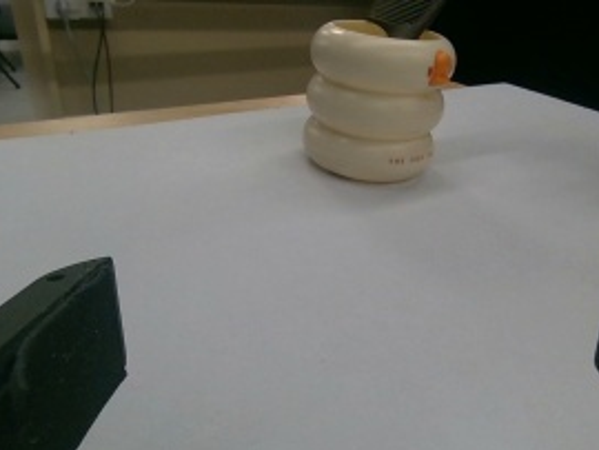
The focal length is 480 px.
<question>I'm curious, is the cup wider than 200 mm?
A. Yes
B. No</question>
<answer>B</answer>
<question>Relative to the comb located at 407,25, where is the cup located at 382,74 along the camera's left/right, up/down and forward/back axes?
A. right 22 mm / up 46 mm / back 29 mm
B. left 22 mm / down 46 mm / back 29 mm
C. right 22 mm / down 46 mm / back 29 mm
D. left 22 mm / up 46 mm / back 29 mm</question>
<answer>B</answer>
